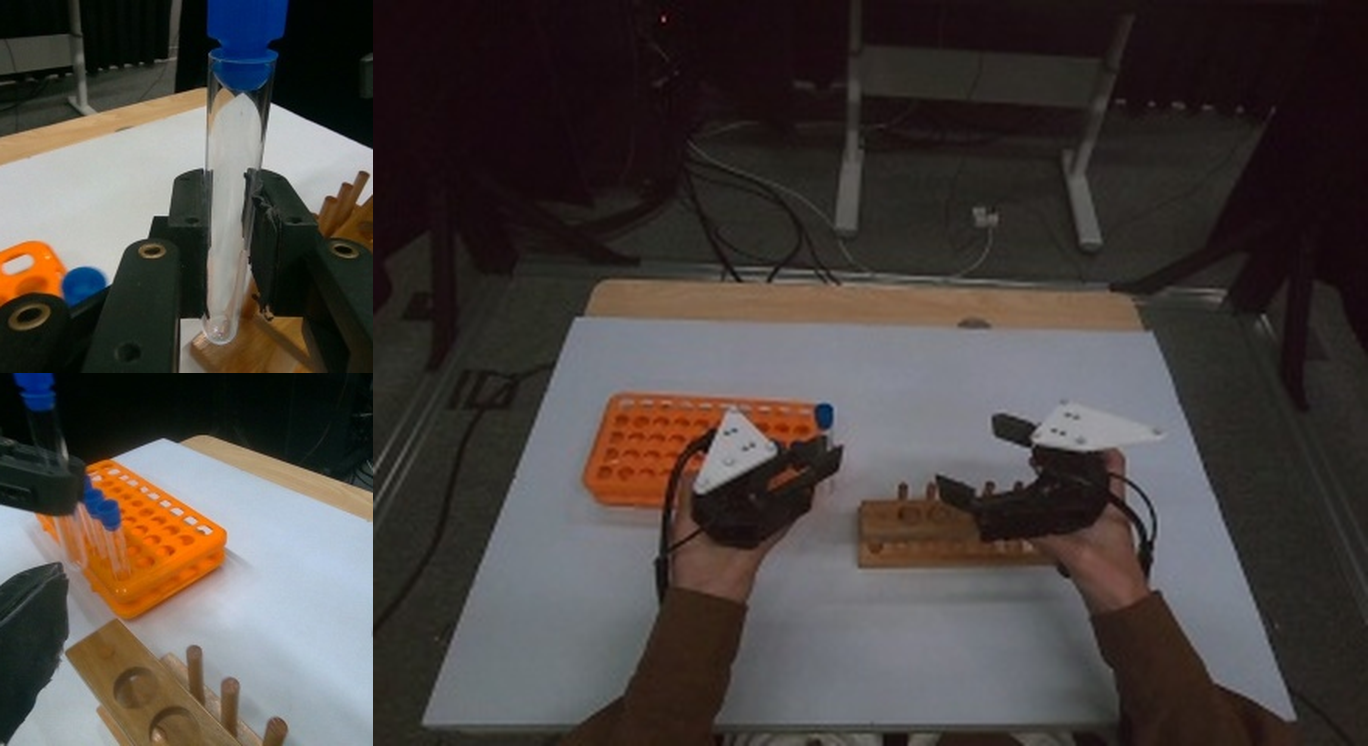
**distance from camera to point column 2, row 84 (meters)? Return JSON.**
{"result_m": 2.02}

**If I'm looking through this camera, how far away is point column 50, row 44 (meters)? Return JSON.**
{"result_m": 1.62}

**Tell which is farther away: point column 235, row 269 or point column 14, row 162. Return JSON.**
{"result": "point column 14, row 162"}

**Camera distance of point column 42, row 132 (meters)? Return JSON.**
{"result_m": 0.47}

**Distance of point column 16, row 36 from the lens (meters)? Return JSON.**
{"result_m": 1.85}

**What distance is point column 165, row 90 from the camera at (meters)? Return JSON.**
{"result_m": 2.25}

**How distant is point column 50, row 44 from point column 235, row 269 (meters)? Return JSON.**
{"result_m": 1.81}

